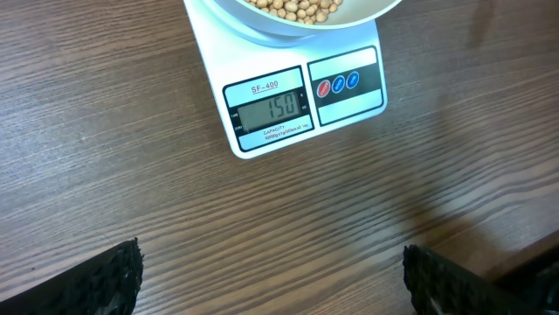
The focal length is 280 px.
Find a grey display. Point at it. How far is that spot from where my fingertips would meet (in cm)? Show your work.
Where the fingertips would meet: at (277, 259), depth: about 9.5 cm
Grey display: at (276, 108), depth: about 23.5 cm
Ahead = object depth - fingertip depth = 23.5 - 9.5 = 14.0 cm
Right of the fingertips: about -0.2 cm
Down from the fingertips: about -7.5 cm
Distance = sqrt(ahead^2 + right^2 + down^2) = sqrt(14.0^2 + (-0.2)^2 + (-7.5)^2) = 15.9 cm
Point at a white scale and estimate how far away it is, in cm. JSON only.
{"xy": [295, 91], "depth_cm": 23.6}
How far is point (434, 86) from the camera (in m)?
0.295
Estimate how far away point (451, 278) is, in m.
0.075
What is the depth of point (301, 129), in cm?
24.5
